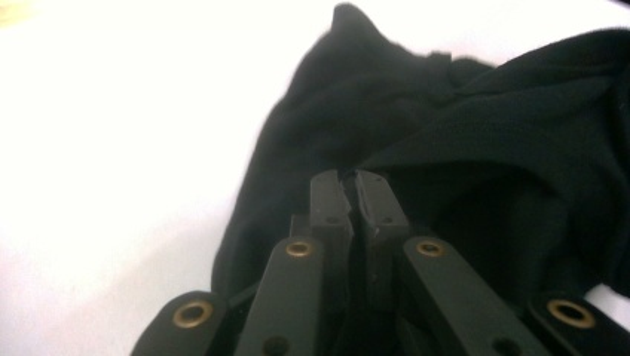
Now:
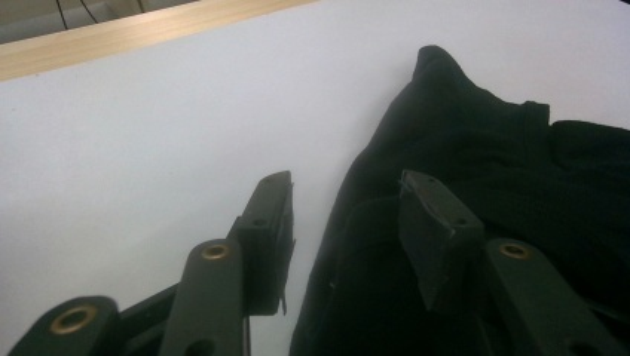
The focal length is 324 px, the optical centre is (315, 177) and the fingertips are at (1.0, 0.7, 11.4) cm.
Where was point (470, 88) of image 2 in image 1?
[380, 41]
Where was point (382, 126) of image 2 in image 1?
[297, 77]
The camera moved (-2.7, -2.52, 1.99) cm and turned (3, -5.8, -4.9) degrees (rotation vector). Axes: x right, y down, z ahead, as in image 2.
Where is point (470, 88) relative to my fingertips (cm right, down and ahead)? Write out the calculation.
In image 1: (380, 41)
Lens distortion: small
Without the rotation = (380, 41) rotated by (-3, 5.8, 4.9) degrees = (424, 65)
Parallax in x = 424 - 470 = -46 px
Pixels from centre = 424 - 315 = 109 px
Depth = (focal length * move right - pixels from centre * move ahead) / parallax = (324 * (-2.7) - 109 * 1.99) / (-46) = (-874.8 - 216.91) / (-46) = -1091.71 / (-46) = 23.7 cm
Right of the camera = (x - centre x) * depth / focal length = (470 - 315) * 23.7 / 324 = 11.3 cm
Down from the camera = (y - centre y) * depth / focal length = (88 - 177) * 23.7 / 324 = -6.5 cm
Offset = (right, down, depth) - fingertips = (11.3, -6.5, 23.7) - (1.0, 0.7, 11.4) = (10.3, -7.2, 12.3) cm
If I closed now, would that point be between the fingertips? no
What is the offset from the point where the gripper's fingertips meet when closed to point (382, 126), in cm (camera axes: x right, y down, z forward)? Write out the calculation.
In image 1: (297, 77)
Lens distortion: small
Without the rotation = (297, 77) rotated by (-3, 5.8, 4.9) degrees = (338, 95)
Parallax in x = 338 - 382 = -44 px
Pixels from centre = 338 - 315 = 23 px
Depth = (focal length * move right - pixels from centre * move ahead) / parallax = (324 * (-2.7) - 23 * 1.99) / (-44) = (-874.8 - 45.77) / (-44) = -920.57 / (-44) = 20.9 cm
Right of the camera = (x - centre x) * depth / focal length = (382 - 315) * 20.9 / 324 = 4.3 cm
Down from the camera = (y - centre y) * depth / focal length = (126 - 177) * 20.9 / 324 = -3.3 cm
Offset = (right, down, depth) - fingertips = (4.3, -3.3, 20.9) - (1.0, 0.7, 11.4) = (3.3, -4.0, 9.5) cm
If I closed now, would that point be between the fingertips? no
